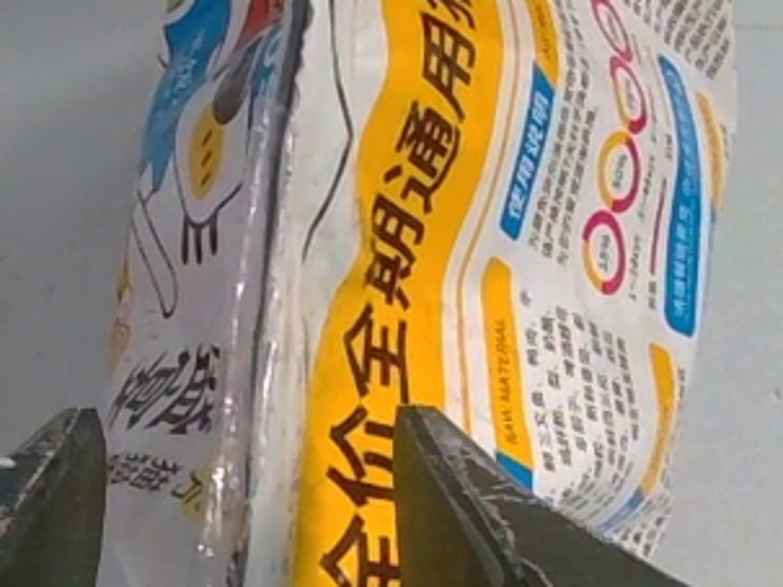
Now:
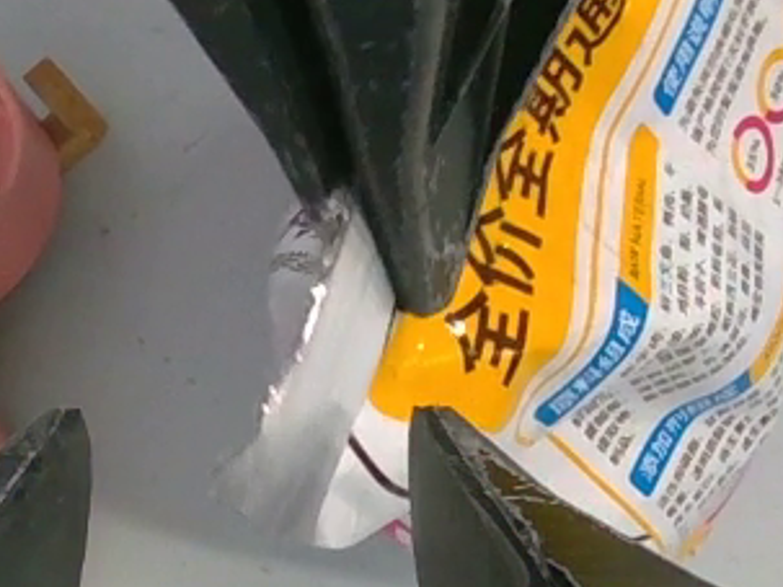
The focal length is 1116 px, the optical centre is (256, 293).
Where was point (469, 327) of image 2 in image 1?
[348, 565]
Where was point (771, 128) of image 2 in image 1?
[618, 218]
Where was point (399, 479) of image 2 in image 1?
out of view
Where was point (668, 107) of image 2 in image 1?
[515, 230]
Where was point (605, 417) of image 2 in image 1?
out of view
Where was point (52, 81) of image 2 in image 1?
out of view
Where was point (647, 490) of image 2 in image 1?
out of view
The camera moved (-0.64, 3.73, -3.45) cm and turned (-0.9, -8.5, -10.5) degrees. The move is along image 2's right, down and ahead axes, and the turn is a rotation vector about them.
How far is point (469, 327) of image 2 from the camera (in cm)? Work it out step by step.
Same point in image 1: (348, 565)
Lens distortion: small
Corrected for the turn = (348, 565) rotated by (0.9, 8.5, 10.5) degrees = (465, 580)
Parallax in y = 580 − 327 = 253 px
Pixels from centre = 580 − 293 = 287 px
Depth = (focal length × move down − pixels from centre × move ahead) / parallax = (1116 × 3.73 − 287 × (-3.45)) / 253 = (4162.68 − (-990.15)) / 253 = 5152.83 / 253 = 20.4 cm
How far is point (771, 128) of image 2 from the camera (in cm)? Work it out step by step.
Same point in image 1: (618, 218)
Lens distortion: small
Corrected for the turn = (618, 218) rotated by (0.9, 8.5, 10.5) degrees = (821, 283)
Parallax in y = 283 − 128 = 155 px
Pixels from centre = 283 − 293 = -10 px
Depth = (focal length × move down − pixels from centre × move ahead) / parallax = (1116 × 3.73 − (-10) × (-3.45)) / 155 = (4162.68 − 34.5) / 155 = 4128.18 / 155 = 26.6 cm
